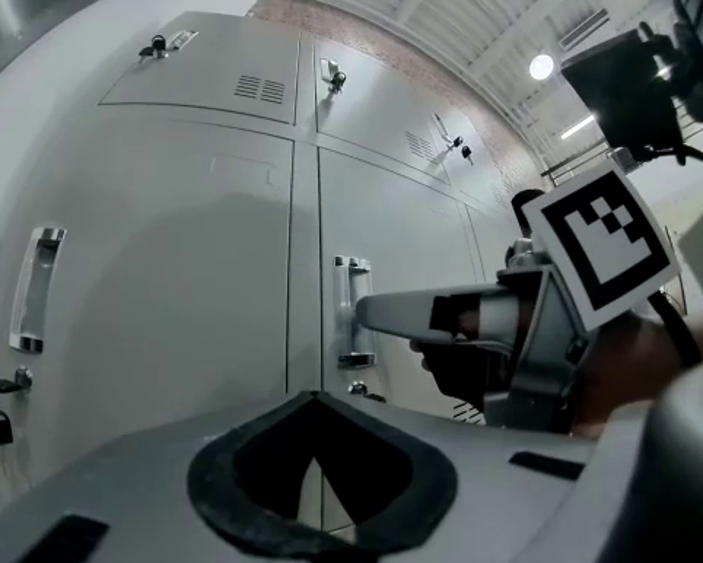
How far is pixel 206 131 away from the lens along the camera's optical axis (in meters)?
0.18

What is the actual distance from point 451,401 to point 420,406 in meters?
0.06

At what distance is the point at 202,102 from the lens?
190 millimetres

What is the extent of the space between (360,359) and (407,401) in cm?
8.2

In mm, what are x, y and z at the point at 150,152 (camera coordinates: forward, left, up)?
(148, 194, 137)

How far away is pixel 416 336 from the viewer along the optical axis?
0.503 ft

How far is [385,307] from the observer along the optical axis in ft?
0.56

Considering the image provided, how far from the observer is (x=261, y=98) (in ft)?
0.78

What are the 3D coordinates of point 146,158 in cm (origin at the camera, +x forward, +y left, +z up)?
(14.5, 19.6, 12.9)

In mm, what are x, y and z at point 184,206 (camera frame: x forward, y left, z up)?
(158, 147, 71)

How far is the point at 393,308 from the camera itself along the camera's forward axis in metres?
0.17

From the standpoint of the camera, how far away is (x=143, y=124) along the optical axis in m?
0.15

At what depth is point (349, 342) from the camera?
202mm

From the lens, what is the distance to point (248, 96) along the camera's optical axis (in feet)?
0.74
